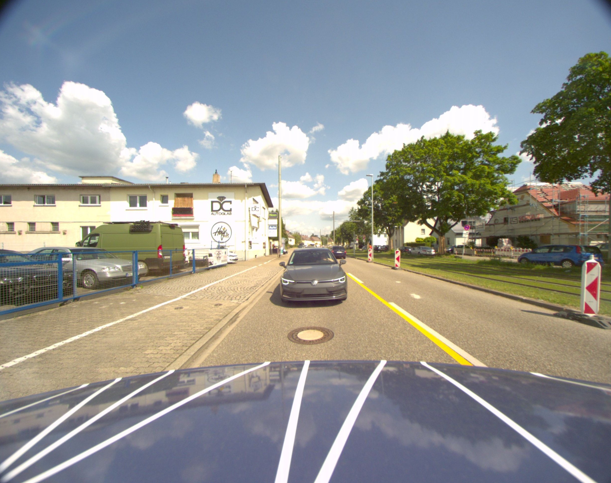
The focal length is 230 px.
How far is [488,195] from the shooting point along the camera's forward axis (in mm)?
25496

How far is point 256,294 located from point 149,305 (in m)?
2.96

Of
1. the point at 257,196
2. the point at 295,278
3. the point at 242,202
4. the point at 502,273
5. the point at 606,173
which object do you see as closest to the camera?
the point at 295,278

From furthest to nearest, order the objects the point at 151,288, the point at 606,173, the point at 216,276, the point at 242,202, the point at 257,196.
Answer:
the point at 257,196, the point at 242,202, the point at 606,173, the point at 216,276, the point at 151,288

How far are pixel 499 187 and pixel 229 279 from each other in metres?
25.5

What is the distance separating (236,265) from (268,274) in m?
6.29

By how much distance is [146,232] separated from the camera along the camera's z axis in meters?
10.3

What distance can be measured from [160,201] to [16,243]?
14407mm

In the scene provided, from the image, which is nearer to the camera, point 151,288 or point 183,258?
point 151,288

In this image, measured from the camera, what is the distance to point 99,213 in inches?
861

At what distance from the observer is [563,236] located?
25.7 metres

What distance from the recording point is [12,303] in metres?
5.37

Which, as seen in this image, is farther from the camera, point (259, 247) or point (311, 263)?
point (259, 247)

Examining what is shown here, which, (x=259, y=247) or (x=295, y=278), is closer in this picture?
(x=295, y=278)

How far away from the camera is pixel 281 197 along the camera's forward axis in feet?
89.7

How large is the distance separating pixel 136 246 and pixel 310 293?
30.2 ft

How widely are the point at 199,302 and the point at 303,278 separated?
3.37m

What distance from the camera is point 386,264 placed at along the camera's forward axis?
57.1ft

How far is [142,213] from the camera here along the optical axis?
21.8 meters

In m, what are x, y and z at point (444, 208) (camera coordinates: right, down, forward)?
(14.10, -3.29, 22.94)

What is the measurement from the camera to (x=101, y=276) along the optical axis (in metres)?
7.50

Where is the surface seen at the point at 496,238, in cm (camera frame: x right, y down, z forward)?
(2748, -34, 3224)

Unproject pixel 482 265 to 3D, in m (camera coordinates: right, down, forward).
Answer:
(13.33, 1.82, 16.84)
